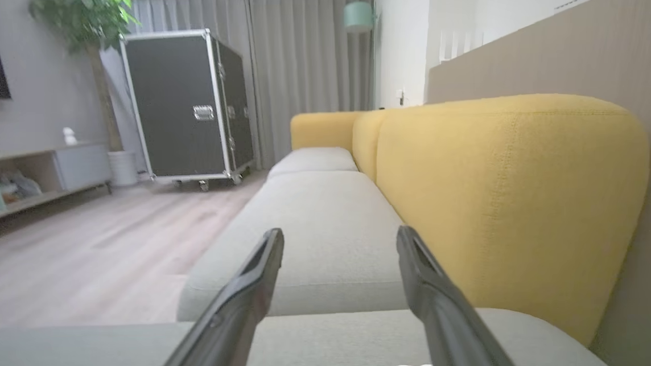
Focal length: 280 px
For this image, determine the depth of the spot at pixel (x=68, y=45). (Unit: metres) The range from the camera to the spot at pixel (x=68, y=45) is 2.696m.
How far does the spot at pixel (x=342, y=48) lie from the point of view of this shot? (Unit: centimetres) The distance from the camera to the spot at pixel (x=342, y=48) is 335.8cm.
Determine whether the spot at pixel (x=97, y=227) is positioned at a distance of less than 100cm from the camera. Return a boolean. False
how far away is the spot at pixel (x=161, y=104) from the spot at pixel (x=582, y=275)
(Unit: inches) A straight line from the spot at pixel (x=582, y=275) to the spot at pixel (x=161, y=104) would be 108.8in long.
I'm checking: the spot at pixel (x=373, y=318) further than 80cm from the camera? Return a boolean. False
